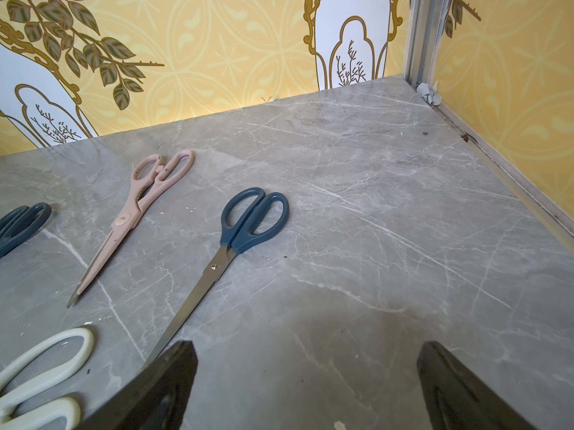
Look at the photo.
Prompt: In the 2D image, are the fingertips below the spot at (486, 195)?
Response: yes

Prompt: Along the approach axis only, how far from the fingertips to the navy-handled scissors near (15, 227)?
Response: 18.4 centimeters

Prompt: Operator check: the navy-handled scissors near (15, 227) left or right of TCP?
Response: left

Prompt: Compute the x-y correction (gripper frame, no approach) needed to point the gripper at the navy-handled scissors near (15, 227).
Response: 34.0 centimeters left, 5.1 centimeters down

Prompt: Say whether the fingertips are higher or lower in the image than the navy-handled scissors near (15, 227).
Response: lower

